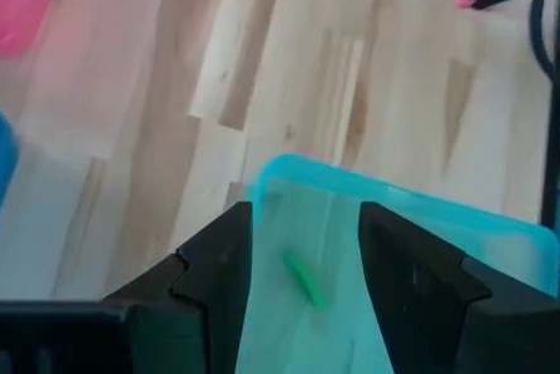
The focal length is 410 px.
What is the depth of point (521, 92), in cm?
42.5
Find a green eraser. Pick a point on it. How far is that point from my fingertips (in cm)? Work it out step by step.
Where the fingertips would meet: at (313, 222), depth: about 11.0 cm
Green eraser: at (296, 265), depth: about 32.3 cm
Ahead = object depth - fingertip depth = 32.3 - 11.0 = 21.3 cm
Right of the fingertips: about 0.6 cm
Down from the fingertips: about 7.1 cm
Distance = sqrt(ahead^2 + right^2 + down^2) = sqrt(21.3^2 + 0.6^2 + 7.1^2) = 22.5 cm
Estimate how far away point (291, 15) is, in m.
0.351
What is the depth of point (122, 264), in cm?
28.4
